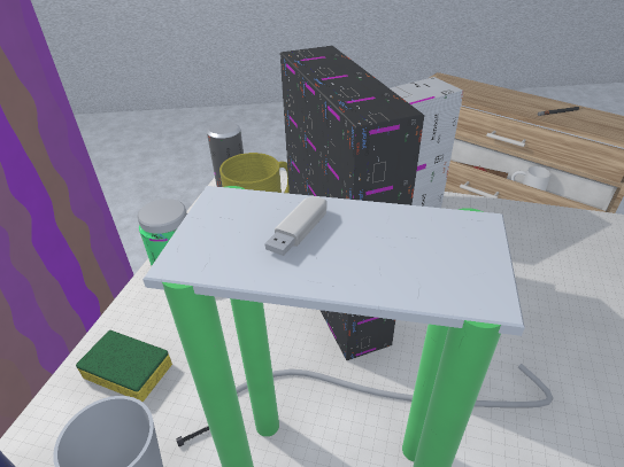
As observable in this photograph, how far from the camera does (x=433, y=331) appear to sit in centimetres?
33.3

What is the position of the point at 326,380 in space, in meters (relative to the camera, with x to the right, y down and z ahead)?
(0.017, 0.167, 0.522)

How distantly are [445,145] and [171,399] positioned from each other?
50.7 cm

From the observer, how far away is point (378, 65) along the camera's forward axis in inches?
107.53

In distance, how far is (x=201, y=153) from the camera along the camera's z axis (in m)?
2.334

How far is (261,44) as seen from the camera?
8.494 feet

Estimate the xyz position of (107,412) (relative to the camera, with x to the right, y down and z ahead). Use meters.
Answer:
(-0.182, 0.159, 0.413)

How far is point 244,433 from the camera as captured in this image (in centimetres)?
35.1

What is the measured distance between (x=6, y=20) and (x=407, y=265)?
2.833 ft

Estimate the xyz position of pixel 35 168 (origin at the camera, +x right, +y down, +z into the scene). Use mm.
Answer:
(-518, -122, 889)

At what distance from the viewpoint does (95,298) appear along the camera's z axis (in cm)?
110.8

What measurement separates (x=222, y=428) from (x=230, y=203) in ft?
0.528

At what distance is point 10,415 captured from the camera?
912 millimetres

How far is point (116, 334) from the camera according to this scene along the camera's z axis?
0.555 meters

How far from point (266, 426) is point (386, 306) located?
29.8 cm

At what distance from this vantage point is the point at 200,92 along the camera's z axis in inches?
106.98

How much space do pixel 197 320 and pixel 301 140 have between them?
295 millimetres
